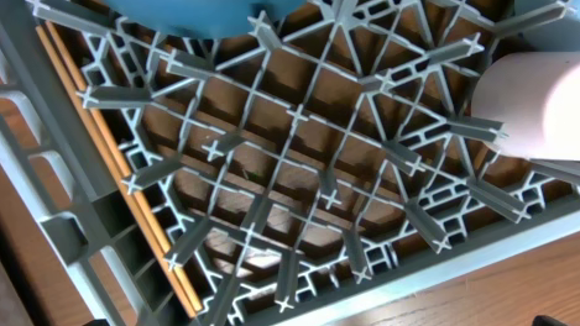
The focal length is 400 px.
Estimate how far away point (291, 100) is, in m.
0.31
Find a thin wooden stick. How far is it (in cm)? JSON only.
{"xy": [97, 126], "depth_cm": 29.1}
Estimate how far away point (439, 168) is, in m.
0.32
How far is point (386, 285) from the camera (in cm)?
32.6
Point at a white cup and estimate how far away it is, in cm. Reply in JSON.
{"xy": [567, 98], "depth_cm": 21.3}
